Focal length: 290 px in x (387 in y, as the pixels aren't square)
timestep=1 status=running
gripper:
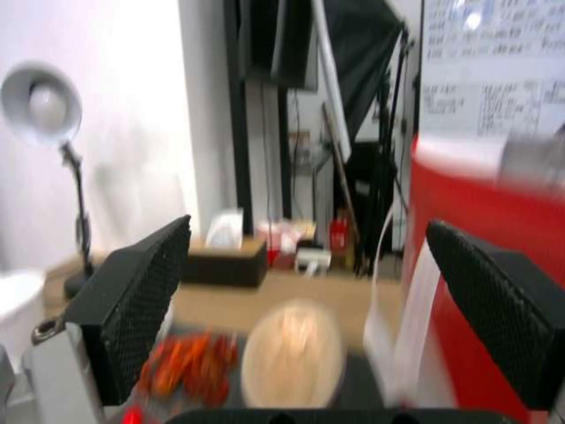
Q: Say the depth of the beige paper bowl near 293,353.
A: 49.8 cm
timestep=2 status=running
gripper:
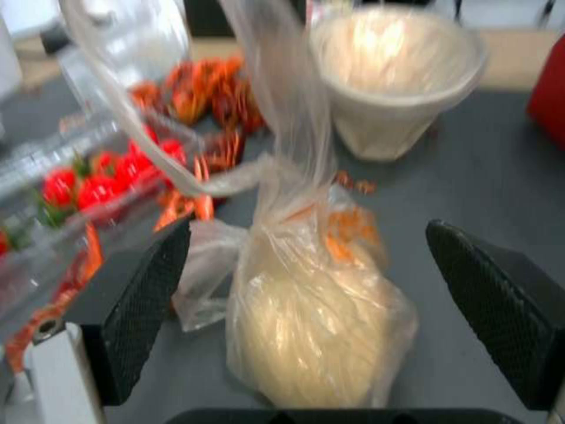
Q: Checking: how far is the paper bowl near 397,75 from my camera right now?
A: 32.0 cm
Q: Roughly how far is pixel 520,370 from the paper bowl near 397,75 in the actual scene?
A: 29.2 cm
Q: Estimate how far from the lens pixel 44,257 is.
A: 19.5 cm
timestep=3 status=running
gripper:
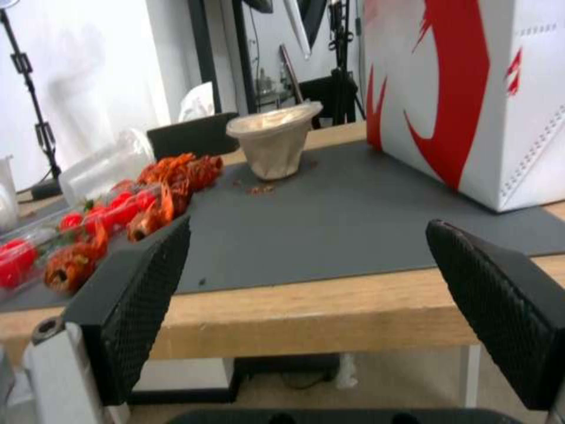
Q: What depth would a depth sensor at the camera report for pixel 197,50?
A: 93.8 cm
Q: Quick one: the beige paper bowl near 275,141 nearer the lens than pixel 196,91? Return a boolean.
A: True
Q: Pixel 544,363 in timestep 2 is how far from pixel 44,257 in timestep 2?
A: 26.0 cm
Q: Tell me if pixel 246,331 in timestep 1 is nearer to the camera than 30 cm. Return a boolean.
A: False
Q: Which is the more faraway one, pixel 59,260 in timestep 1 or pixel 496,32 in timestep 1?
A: Pixel 496,32 in timestep 1
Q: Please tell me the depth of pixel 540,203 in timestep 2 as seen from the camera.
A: 21.1 cm
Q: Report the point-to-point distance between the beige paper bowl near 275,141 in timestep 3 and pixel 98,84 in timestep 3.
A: 77.4 cm
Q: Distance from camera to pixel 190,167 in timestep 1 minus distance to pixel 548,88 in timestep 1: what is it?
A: -110.1 cm
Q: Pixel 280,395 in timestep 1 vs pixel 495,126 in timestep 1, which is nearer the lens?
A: Pixel 280,395 in timestep 1
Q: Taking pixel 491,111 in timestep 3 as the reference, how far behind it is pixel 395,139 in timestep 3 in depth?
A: 15.8 cm
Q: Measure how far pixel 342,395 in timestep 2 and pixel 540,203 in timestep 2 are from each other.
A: 20.1 cm
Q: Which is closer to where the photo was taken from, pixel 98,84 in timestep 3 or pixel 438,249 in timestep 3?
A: Pixel 438,249 in timestep 3
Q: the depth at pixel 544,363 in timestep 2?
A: 6.8 cm
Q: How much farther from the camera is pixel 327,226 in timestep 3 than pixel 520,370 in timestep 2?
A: 19.0 cm
